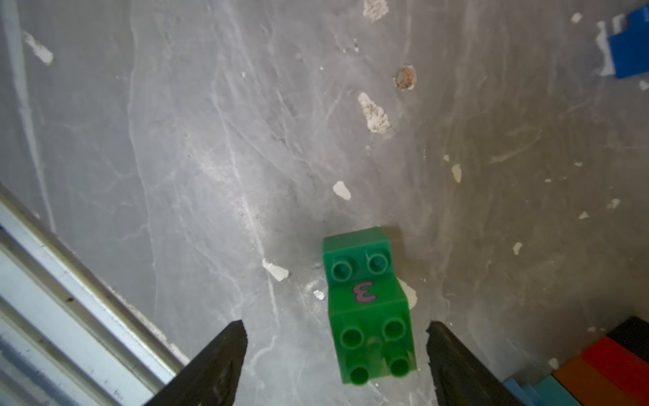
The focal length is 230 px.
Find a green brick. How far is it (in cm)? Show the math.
Position in the image: (368, 310)
Edges: (328, 314), (407, 298)
Size in pixels = sqrt((407 - 328)**2 + (314 - 298)**2) = 81 px
Actual size ~ 3.2 cm
Depth = focal length * actual size / size in pixels = 230 * 3.2 / 81 = 9.1 cm
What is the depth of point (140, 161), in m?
0.111
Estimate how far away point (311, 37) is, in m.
0.103
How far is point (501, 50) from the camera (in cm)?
10.7
